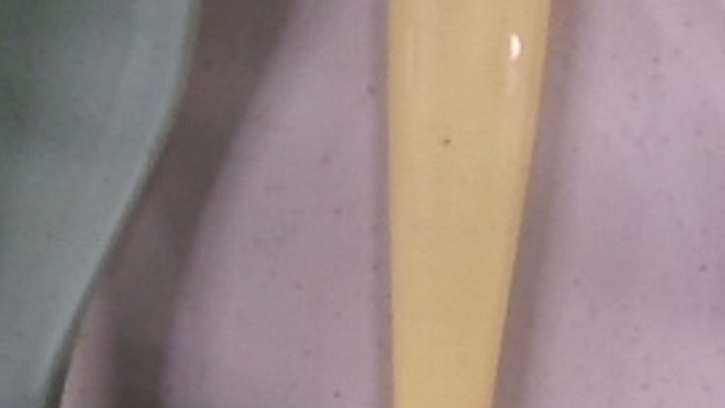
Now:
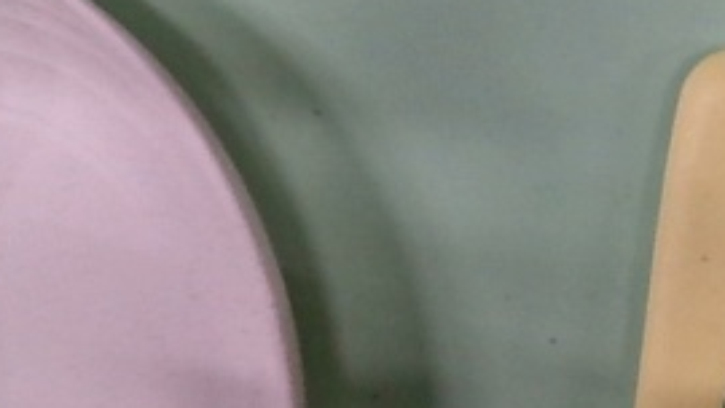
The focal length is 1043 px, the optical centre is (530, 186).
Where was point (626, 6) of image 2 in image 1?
out of view
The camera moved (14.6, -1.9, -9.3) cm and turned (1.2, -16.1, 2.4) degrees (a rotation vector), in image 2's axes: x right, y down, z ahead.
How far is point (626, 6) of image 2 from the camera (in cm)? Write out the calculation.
Match in image 1: out of view, so can't triangulate
Depth ≈ 19.0 cm
